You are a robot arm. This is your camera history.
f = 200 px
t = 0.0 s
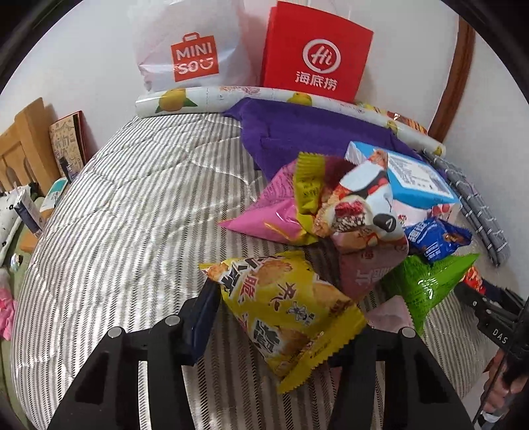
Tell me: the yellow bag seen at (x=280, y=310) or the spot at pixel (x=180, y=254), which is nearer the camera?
The yellow bag seen at (x=280, y=310).
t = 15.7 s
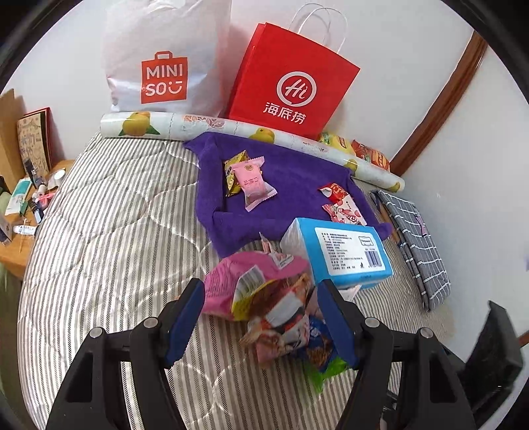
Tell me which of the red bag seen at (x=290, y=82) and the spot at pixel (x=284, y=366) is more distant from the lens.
The red bag seen at (x=290, y=82).
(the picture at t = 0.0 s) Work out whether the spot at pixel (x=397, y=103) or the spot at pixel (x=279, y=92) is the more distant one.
The spot at pixel (x=397, y=103).
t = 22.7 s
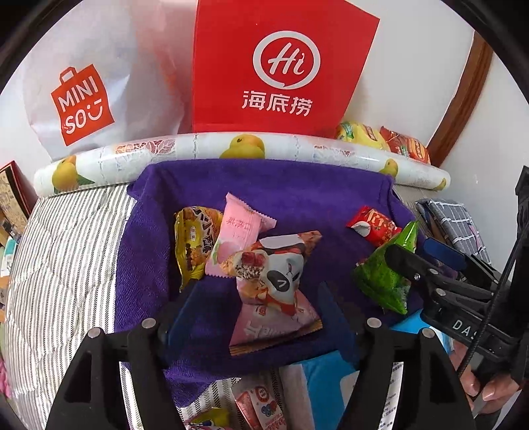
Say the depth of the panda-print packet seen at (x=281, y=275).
11.9 centimetres.
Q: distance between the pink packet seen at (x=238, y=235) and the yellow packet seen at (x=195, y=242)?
3.4 centimetres.
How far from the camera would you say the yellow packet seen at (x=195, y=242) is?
14.4 centimetres.
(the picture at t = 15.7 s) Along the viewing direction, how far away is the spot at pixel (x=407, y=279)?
35.3 centimetres.
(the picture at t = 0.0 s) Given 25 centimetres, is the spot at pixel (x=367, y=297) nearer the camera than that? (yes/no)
Yes.
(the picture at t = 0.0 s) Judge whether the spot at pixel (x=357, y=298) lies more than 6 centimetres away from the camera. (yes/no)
Yes.
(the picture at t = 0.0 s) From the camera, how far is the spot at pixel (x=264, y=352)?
8.5 centimetres.
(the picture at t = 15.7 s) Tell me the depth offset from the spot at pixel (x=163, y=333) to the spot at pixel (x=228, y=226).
16.4 centimetres.
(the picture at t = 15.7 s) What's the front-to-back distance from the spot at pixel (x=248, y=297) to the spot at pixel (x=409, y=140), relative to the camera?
45.0 centimetres.
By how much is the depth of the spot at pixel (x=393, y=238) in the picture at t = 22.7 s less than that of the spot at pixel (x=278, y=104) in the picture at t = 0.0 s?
18.1 centimetres.
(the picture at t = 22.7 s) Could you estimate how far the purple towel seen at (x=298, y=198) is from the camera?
24.8 centimetres.
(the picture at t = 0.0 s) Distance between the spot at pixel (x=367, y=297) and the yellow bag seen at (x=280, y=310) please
9.8 centimetres.
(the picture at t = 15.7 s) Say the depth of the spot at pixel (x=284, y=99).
36.4 centimetres.
